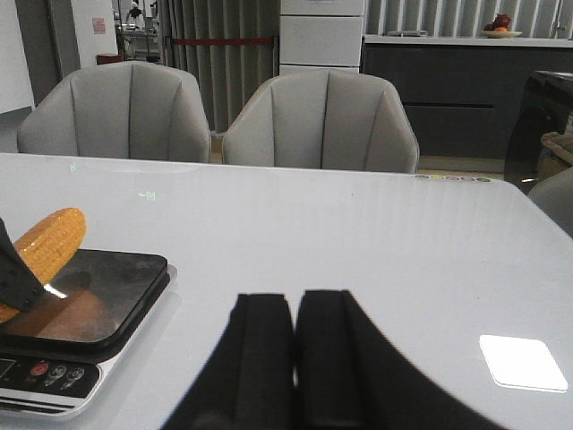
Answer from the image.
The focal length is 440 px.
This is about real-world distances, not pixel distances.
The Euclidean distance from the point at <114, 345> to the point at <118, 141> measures 96.6 cm.
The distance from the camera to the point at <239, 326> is 10.6 cm.
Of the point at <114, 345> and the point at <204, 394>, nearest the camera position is the point at <204, 394>.
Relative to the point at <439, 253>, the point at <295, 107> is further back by 59.5 cm.
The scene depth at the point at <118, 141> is 122.0 cm.
